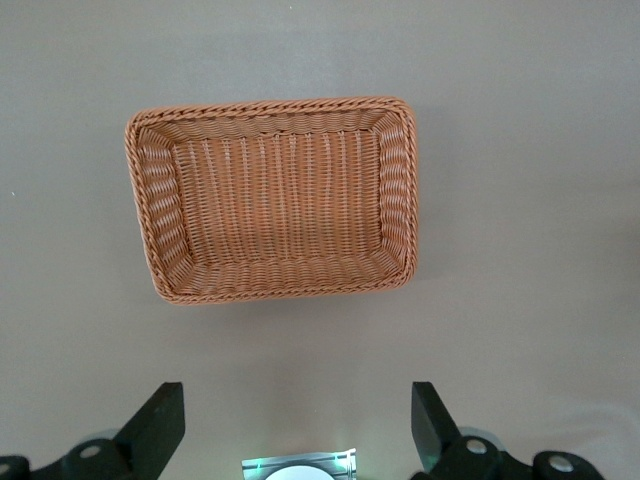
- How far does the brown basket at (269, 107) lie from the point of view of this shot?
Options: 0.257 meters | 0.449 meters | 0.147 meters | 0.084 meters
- 0.449 meters
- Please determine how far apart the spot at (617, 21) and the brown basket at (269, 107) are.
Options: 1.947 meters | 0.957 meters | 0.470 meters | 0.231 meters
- 0.470 meters
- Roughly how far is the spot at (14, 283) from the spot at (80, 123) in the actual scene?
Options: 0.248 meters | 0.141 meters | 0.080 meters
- 0.248 meters
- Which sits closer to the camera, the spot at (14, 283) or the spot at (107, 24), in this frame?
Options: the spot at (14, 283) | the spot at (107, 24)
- the spot at (107, 24)
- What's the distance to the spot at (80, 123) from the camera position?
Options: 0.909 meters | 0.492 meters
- 0.492 meters
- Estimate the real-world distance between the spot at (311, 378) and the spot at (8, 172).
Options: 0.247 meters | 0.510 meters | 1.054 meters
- 0.510 meters
